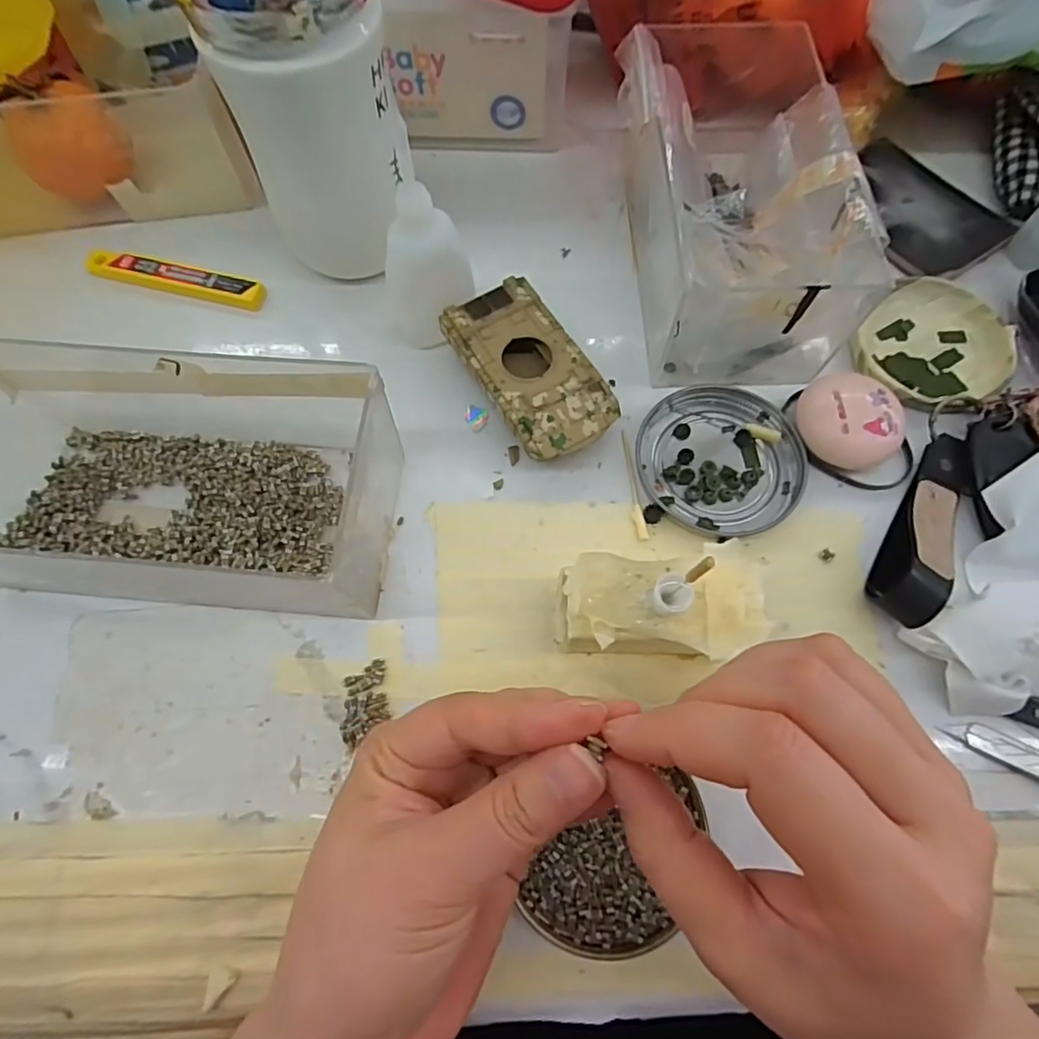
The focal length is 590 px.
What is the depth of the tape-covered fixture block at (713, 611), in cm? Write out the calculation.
Opposite edges: (562, 612), (763, 600)
Real size ≈ 8.3 cm
Size in pixels = √((763 − 562)² + (612 − 600)²) = 201 px
Distance from the camera = focal length × real size ÷ size in pixels = 590 × 8.3 ÷ 201 = 24.4 cm
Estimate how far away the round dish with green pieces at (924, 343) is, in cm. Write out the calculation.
Opposite edges: (852, 343), (1016, 343)
Real size ≈ 8.6 cm
Size in pixels = 1016 − 852 = 164 px
Distance from the camera = focal length × real size ÷ size in pixels = 590 × 8.6 ÷ 164 = 30.9 cm
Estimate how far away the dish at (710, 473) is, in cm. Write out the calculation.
Opposite edges: (634, 460), (807, 460)
Real size ≈ 8.4 cm
Size in pixels = 807 − 634 = 173 px
Distance from the camera = focal length × real size ÷ size in pixels = 590 × 8.4 ÷ 173 = 28.6 cm
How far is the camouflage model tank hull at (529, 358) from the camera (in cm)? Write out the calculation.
Opposite edges: (478, 295), (585, 447)
Real size ≈ 9.4 cm
Size in pixels = √((585 − 478)² + (447 − 295)²) = 186 px
Distance from the camera = focal length × real size ÷ size in pixels = 590 × 9.4 ÷ 186 = 29.8 cm
